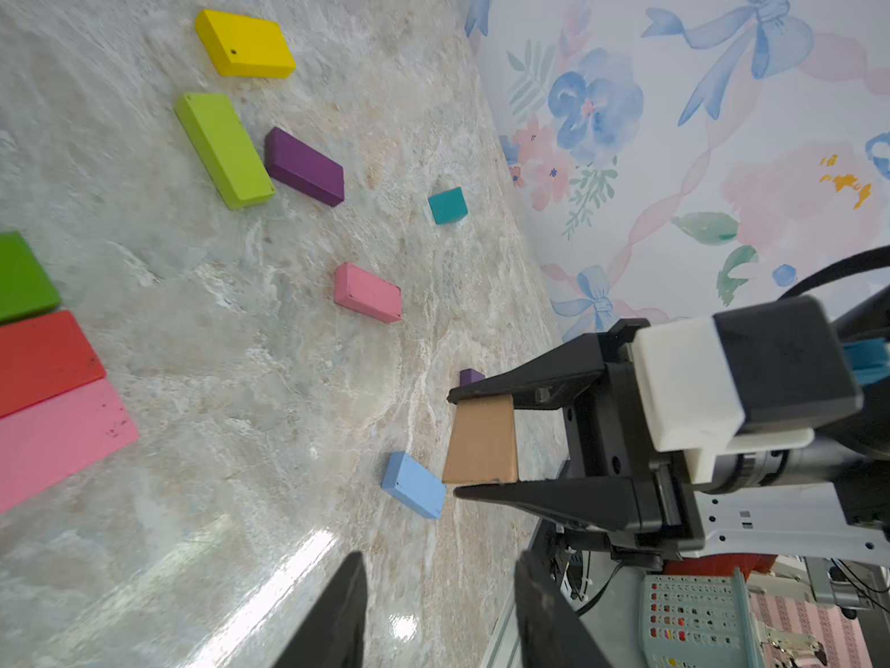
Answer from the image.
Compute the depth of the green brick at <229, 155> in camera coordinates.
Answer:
23.3cm
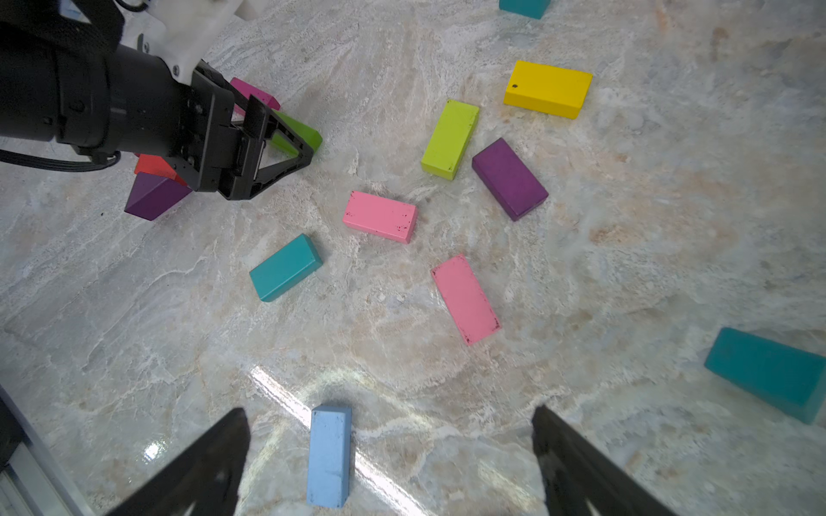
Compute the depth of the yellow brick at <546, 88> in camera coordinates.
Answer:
23.8cm
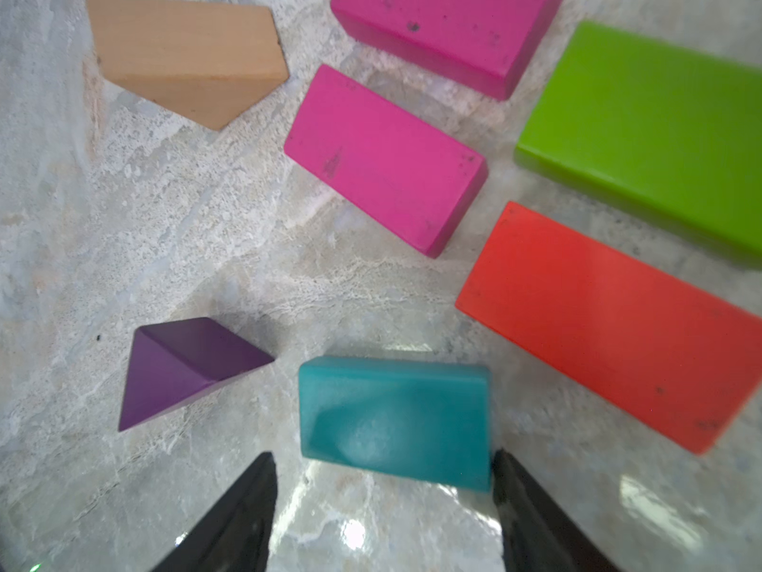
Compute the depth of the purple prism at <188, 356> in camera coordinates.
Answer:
11.0cm
